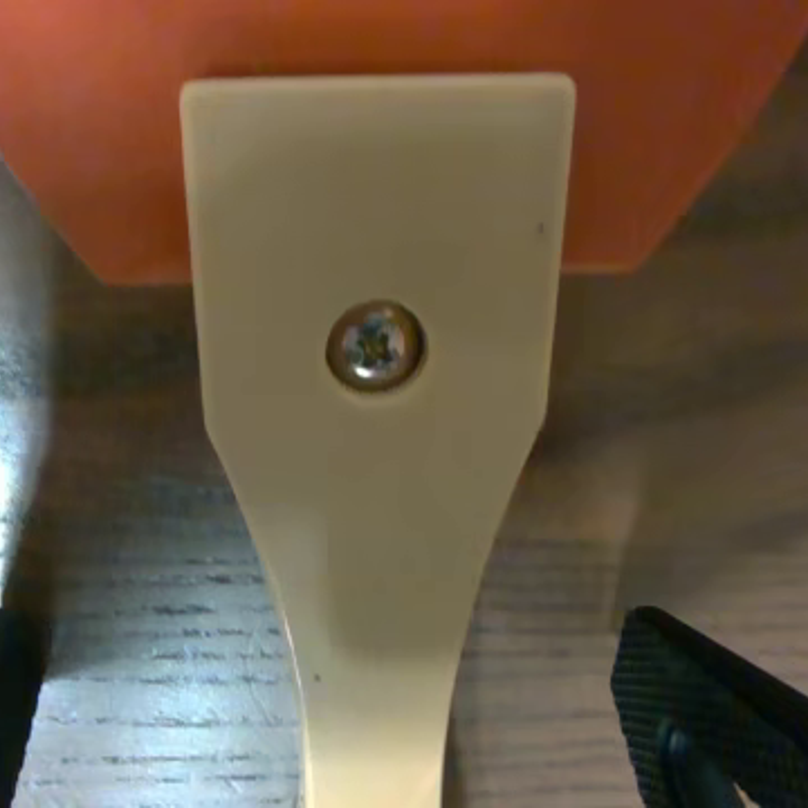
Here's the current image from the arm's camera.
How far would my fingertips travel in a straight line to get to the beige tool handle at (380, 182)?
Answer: 64 mm
